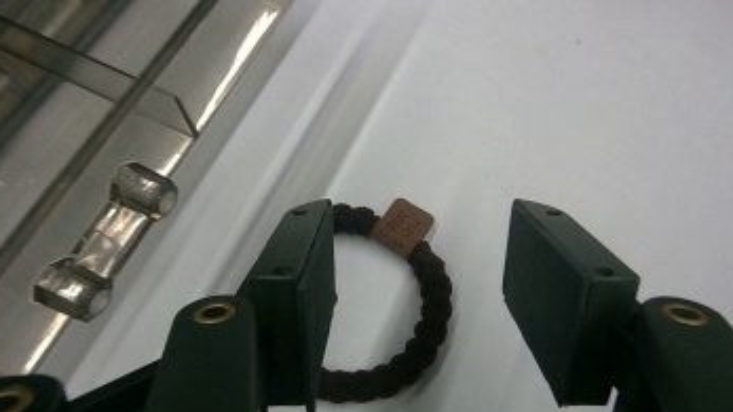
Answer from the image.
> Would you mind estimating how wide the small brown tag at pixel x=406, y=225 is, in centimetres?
Around 1.4 centimetres across.
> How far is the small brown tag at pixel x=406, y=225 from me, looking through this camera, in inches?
Close to 5.5 inches.
